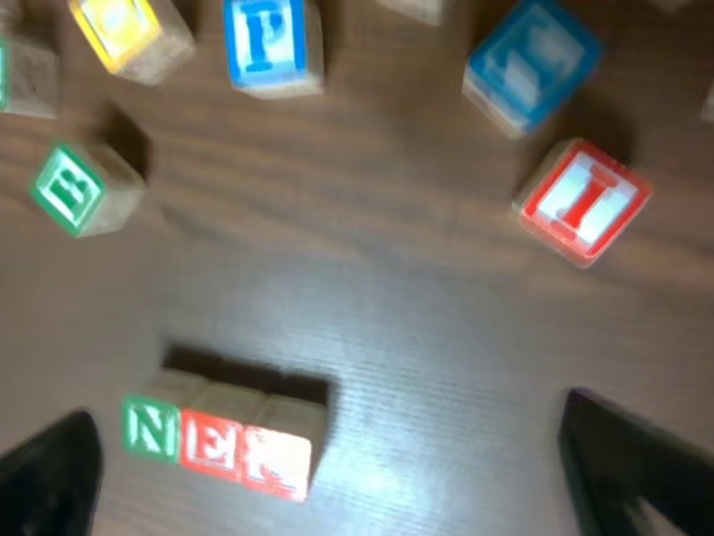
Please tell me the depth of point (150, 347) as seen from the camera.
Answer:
0.240 m from the camera.
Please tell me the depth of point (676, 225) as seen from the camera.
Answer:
0.190 m from the camera.
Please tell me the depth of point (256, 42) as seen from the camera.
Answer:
0.172 m from the camera.
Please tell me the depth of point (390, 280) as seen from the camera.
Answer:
0.212 m from the camera.
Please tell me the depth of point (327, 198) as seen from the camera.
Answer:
0.210 m from the camera.
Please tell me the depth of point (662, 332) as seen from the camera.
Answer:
0.198 m from the camera.
